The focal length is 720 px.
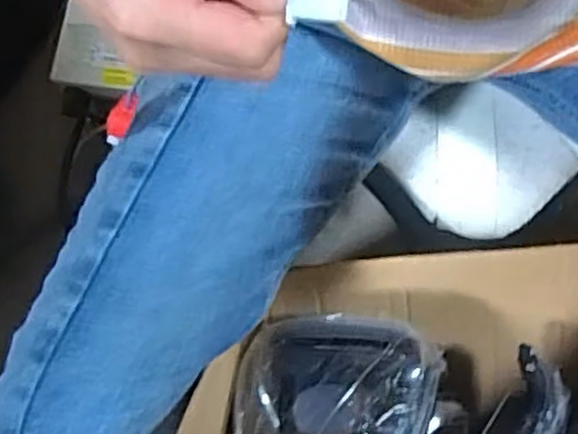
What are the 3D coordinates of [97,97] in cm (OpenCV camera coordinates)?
(-19.5, -12.3, 77.7)

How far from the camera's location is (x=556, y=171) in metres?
0.51

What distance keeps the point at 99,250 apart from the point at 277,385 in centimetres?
13.7

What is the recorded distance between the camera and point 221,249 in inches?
15.98

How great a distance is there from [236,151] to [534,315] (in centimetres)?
26.0

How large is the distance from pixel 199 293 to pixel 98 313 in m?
0.05

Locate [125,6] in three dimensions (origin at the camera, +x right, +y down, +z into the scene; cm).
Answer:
(-4.8, -6.3, 22.3)

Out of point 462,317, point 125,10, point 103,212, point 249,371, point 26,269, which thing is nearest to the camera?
point 125,10

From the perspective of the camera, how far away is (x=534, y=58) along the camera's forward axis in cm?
42.9

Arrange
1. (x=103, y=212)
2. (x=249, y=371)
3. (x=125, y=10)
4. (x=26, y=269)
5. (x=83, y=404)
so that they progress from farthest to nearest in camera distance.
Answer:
1. (x=26, y=269)
2. (x=249, y=371)
3. (x=103, y=212)
4. (x=83, y=404)
5. (x=125, y=10)

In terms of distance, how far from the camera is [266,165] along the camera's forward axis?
42.1 centimetres

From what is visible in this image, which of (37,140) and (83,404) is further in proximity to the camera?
(37,140)

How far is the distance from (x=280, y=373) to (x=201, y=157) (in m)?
0.14

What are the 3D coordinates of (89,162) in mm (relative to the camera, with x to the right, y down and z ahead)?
(-205, -57, 786)

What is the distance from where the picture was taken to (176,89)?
0.43 metres

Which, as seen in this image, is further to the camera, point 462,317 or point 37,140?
point 37,140

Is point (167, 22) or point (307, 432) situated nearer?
point (167, 22)

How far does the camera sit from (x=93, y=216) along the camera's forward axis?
412 millimetres

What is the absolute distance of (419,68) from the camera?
42.8 centimetres

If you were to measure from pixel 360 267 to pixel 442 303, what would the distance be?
0.216 ft

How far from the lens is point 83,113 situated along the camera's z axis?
2.558 ft

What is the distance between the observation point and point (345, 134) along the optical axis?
0.46 metres

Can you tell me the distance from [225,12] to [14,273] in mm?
708
